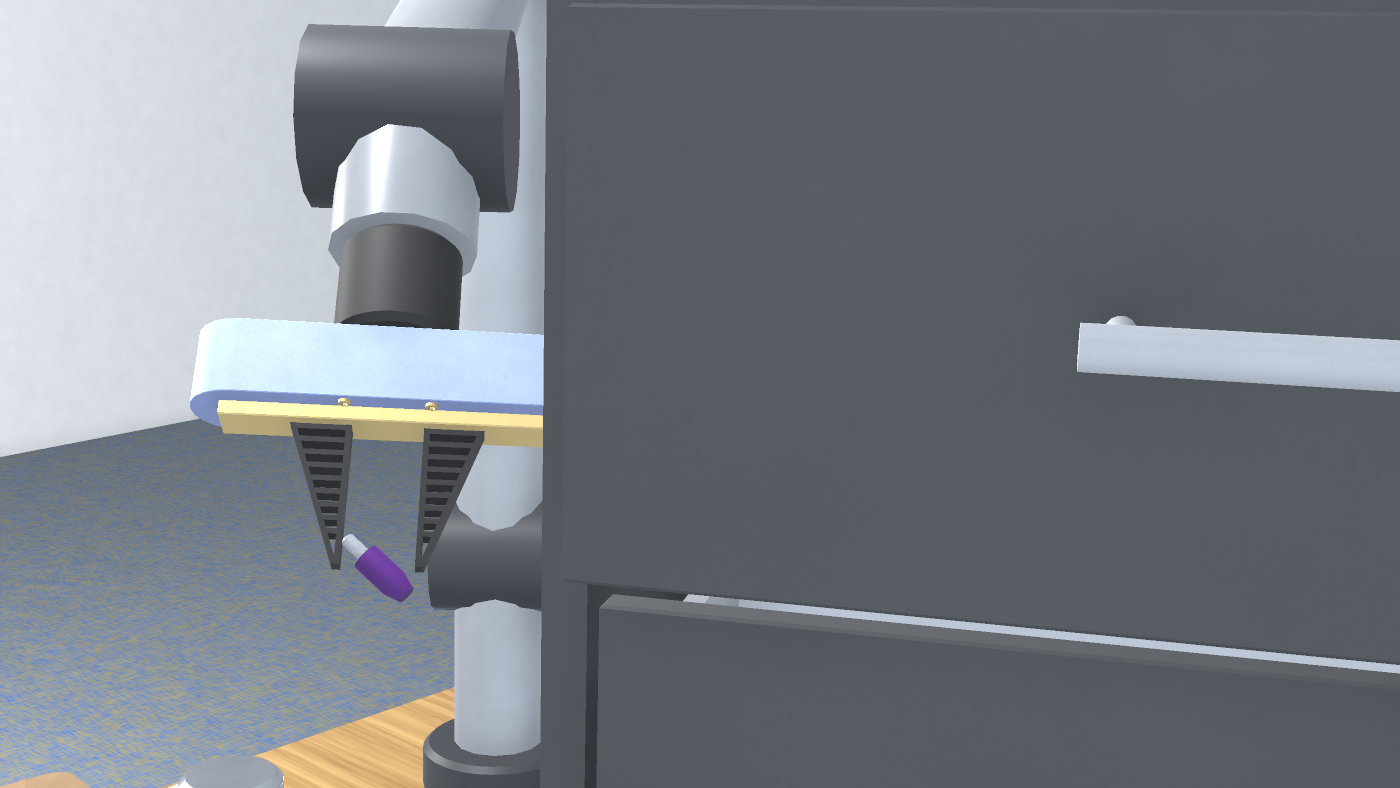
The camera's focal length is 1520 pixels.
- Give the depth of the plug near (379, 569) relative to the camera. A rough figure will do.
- 58 centimetres
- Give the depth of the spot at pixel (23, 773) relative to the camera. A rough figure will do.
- 248 centimetres
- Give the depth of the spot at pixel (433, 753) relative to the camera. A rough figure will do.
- 106 centimetres
